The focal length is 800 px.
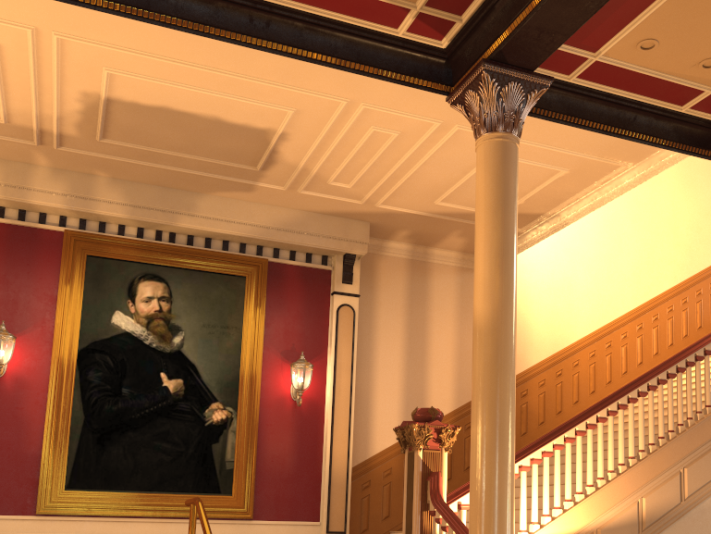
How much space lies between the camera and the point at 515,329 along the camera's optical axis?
637cm

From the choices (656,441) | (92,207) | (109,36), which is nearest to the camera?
(109,36)

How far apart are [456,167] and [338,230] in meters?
2.15

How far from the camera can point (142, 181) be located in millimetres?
10328

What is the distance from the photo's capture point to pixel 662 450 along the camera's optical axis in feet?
26.5

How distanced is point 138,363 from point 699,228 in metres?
9.87

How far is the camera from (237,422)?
10.3 metres

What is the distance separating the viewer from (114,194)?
33.5 ft

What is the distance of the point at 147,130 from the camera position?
29.7 ft

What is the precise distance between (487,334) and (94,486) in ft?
18.5

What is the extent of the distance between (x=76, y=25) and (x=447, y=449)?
4.86m

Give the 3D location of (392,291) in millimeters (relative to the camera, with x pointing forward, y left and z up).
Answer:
(11834, -540, -370)

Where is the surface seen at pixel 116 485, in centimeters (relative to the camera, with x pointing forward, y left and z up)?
(956, 285, -262)

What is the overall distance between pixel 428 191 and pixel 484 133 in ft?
11.2

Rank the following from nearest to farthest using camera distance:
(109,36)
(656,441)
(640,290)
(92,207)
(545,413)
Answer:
(109,36), (656,441), (92,207), (545,413), (640,290)

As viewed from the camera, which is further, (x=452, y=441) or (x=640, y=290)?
(x=640, y=290)

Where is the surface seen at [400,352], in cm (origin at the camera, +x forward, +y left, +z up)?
(1161, -67, -123)

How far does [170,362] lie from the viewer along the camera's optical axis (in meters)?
10.2

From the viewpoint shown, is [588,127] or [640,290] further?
[640,290]

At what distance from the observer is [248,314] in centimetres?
1071

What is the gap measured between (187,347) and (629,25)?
249 inches

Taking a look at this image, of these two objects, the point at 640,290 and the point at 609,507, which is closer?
the point at 609,507

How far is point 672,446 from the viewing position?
8.14 m
